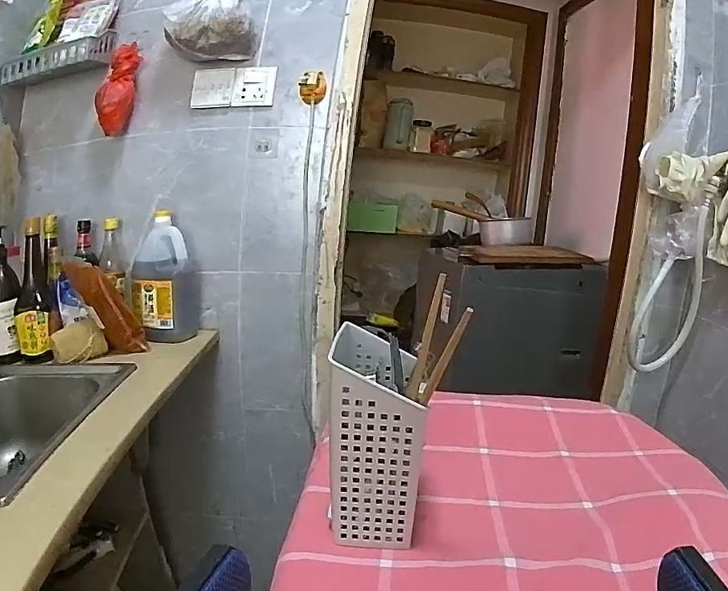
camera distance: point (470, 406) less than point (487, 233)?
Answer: yes
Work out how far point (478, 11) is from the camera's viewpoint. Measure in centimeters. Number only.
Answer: 205
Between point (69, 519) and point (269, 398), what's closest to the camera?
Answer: point (69, 519)
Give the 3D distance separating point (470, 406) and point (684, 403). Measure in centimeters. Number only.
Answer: 70
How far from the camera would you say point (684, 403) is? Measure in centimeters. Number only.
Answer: 98
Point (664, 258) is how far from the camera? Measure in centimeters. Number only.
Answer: 91
